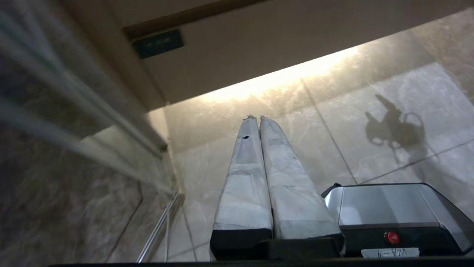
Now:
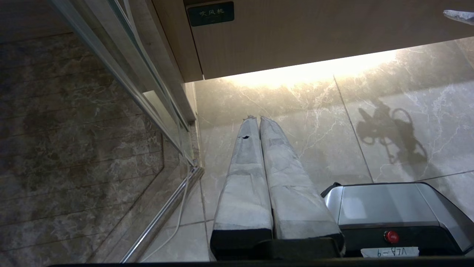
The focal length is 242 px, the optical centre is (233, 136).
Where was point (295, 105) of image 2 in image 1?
[267, 113]
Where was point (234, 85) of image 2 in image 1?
[203, 101]
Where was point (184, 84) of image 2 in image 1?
[148, 114]
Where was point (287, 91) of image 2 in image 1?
[257, 100]
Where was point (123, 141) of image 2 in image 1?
[96, 178]
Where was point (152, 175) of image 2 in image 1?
[131, 210]
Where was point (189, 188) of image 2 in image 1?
[171, 217]
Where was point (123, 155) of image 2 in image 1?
[97, 194]
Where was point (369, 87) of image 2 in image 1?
[336, 84]
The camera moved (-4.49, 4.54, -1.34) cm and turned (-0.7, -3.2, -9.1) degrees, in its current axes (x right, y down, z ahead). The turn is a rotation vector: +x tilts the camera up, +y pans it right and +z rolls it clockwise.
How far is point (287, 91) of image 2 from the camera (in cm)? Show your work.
In image 1: (257, 100)
Lens distortion: small
With the camera's turn undone = (257, 100) rotated by (0.7, 3.2, 9.1) degrees = (276, 102)
Parallax in x = 276 - 287 = -11 px
Pixels from centre = 276 - 233 = 43 px
Depth = (focal length * move right - pixels from centre * move ahead) / parallax = (242 * (-4.49) - 43 * (-1.34)) / (-11) = (-1086.58 - (-57.62)) / (-11) = -1028.96 / (-11) = 93.5 cm
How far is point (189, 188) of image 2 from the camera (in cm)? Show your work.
In image 1: (171, 217)
Lens distortion: small
With the camera's turn undone = (171, 217) rotated by (0.7, 3.2, 9.1) degrees = (174, 203)
Parallax in x = 174 - 189 = -15 px
Pixels from centre = 174 - 233 = -59 px
Depth = (focal length * move right - pixels from centre * move ahead) / parallax = (242 * (-4.49) - (-59) * (-1.34)) / (-15) = (-1086.58 - 79.06) / (-15) = -1165.64 / (-15) = 77.7 cm
